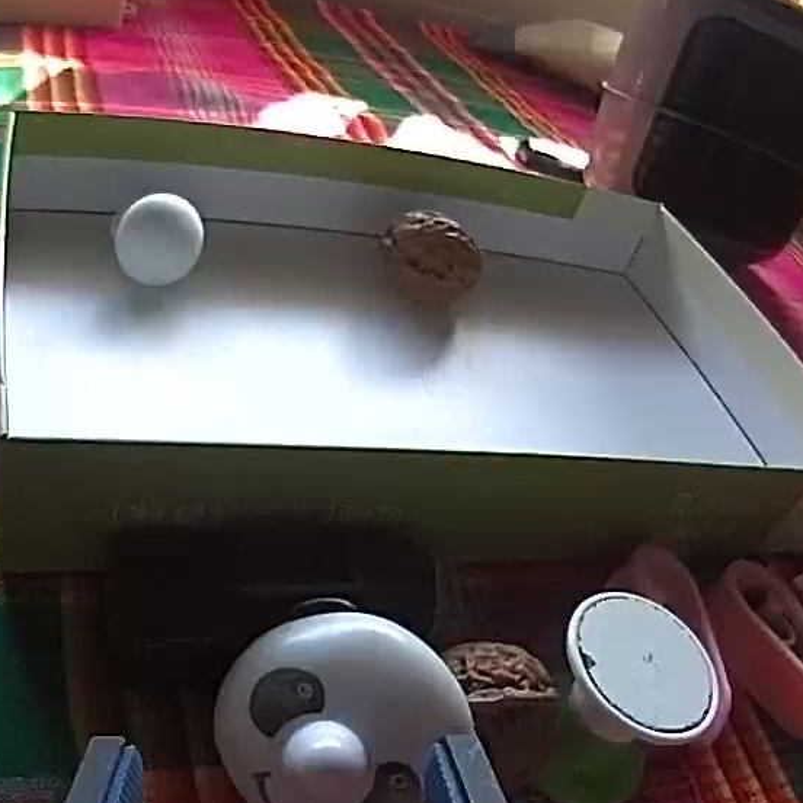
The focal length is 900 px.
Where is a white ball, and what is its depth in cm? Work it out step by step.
Pixel: (156, 240)
Edges: (112, 240), (204, 240)
Size in the image = 204 - 112 = 92 px
Real size ~ 2.5 cm
Distance = focal length * real size / size in the image = 900 * 2.5 / 92 = 24.5 cm
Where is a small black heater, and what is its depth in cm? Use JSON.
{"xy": [728, 105], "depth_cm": 32.0}
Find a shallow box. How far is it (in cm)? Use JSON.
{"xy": [429, 476], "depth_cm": 17.3}
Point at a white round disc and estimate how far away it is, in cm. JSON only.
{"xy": [648, 665], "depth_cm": 15.5}
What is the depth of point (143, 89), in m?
0.345
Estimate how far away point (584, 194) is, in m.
0.298
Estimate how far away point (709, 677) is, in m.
0.157
